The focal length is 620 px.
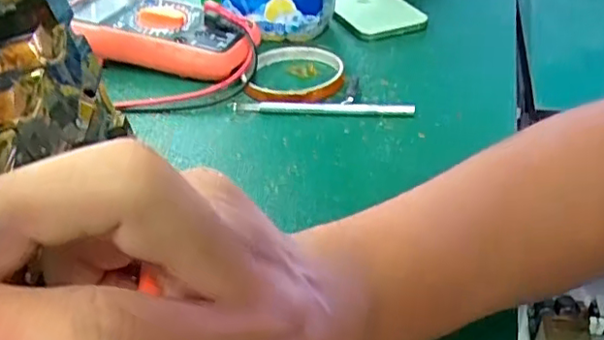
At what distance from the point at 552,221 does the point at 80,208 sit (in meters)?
0.24

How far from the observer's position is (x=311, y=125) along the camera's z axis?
1.453ft

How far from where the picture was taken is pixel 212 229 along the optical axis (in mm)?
156

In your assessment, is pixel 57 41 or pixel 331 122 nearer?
pixel 57 41

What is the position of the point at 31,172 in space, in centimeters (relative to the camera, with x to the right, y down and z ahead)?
(-5.6, 0.1, 12.8)

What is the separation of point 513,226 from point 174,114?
0.27 metres

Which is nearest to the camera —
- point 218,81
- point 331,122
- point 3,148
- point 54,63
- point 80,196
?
point 80,196

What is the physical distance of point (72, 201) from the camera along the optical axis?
0.13 metres

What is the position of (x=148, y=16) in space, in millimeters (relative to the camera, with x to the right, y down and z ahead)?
(-131, -131, 526)

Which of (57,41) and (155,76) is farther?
(155,76)

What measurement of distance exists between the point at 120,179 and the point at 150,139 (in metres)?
0.32

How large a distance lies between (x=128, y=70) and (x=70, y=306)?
0.42 metres

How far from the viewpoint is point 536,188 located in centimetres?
30.0

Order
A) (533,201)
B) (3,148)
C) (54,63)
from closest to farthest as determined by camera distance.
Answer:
(3,148) < (54,63) < (533,201)

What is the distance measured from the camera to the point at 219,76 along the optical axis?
497 mm

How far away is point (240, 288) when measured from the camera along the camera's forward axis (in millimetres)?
158

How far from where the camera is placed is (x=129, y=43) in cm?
50.2

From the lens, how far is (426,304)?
0.25m

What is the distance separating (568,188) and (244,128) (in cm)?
22.5

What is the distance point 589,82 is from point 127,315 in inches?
29.10

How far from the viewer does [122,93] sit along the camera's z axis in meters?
0.51

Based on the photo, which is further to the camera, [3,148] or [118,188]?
[3,148]

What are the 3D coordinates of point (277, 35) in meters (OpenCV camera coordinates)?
(-0.022, -0.122, 0.558)
